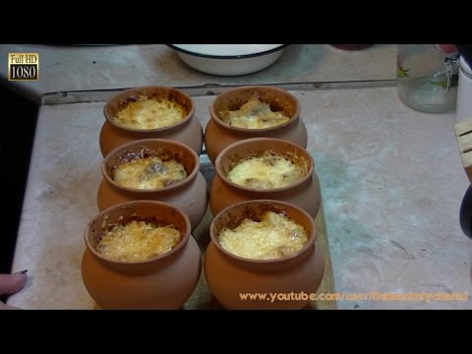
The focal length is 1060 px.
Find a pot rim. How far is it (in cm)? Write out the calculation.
Position in the image: (145, 262)
Edges: (84, 238), (190, 229)
Size in pixels = sqrt((190 - 84)**2 + (238 - 229)**2) = 106 px
Actual size ~ 11.3 cm
Depth = focal length * actual size / size in pixels = 1060 * 11.3 / 106 = 113.0 cm
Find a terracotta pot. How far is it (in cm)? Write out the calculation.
Position in the image: (262, 270)
Edges: (205, 256), (324, 270)
Size in pixels = sqrt((324 - 205)**2 + (270 - 256)**2) = 120 px
Actual size ~ 12.6 cm
Depth = focal length * actual size / size in pixels = 1060 * 12.6 / 120 = 111.3 cm
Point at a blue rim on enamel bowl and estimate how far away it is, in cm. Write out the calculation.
Position in the image: (227, 56)
Edges: (165, 44), (288, 45)
Size in pixels = sqrt((288 - 165)**2 + (45 - 44)**2) = 123 px
Actual size ~ 18.0 cm
Depth = focal length * actual size / size in pixels = 1060 * 18.0 / 123 = 155.1 cm
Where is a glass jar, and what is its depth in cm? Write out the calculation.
Position in the image: (428, 77)
Edges: (419, 44), (438, 112)
Size in pixels = sqrt((438 - 419)**2 + (112 - 44)**2) = 71 px
Actual size ~ 10.1 cm
Depth = focal length * actual size / size in pixels = 1060 * 10.1 / 71 = 150.8 cm
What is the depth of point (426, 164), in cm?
140.6
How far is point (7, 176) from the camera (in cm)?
145.9
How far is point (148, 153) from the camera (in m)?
1.25
